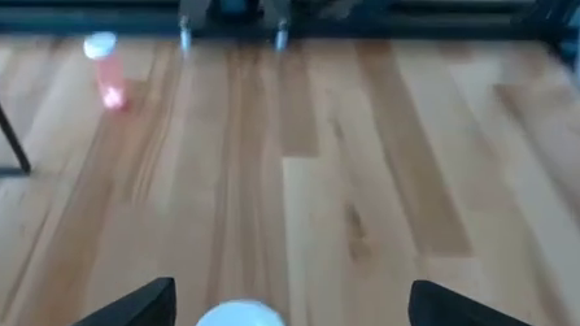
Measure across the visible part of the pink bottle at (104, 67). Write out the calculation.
True size ≈ 6.5 cm
Edge pixels: (98, 33), (112, 108)
Size in pixels = √((112 − 98)² + (108 − 33)²) = 76 px
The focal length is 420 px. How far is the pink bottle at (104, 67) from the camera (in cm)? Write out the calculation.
Distance = focal length × true size ÷ size in pixels = 420 × 6.5 ÷ 76 = 35.9 cm
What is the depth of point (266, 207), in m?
0.321
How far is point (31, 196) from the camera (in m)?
0.322
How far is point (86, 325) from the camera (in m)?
0.076
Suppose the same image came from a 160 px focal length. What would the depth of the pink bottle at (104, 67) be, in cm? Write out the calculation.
Distance = focal length × true size ÷ size in pixels = 160 × 6.5 ÷ 76 = 13.7 cm
